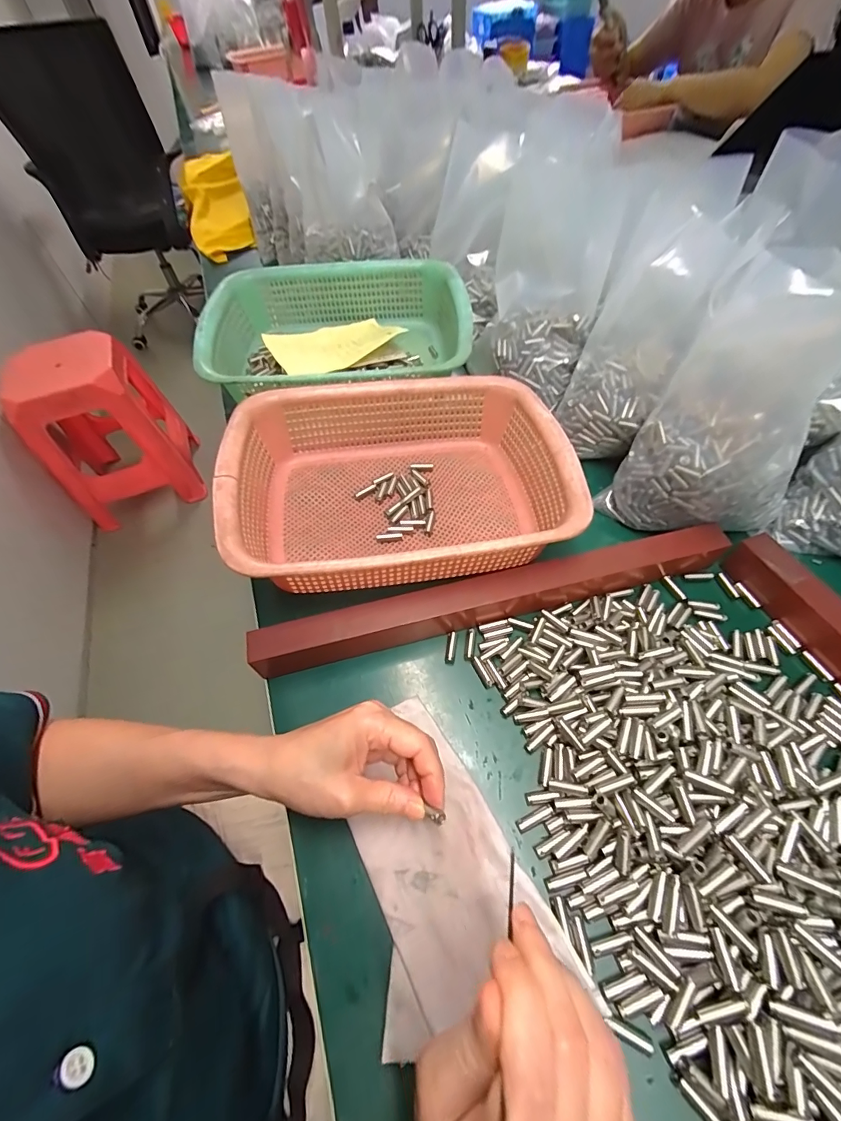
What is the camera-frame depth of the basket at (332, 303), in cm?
51.8
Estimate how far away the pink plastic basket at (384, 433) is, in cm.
39.8
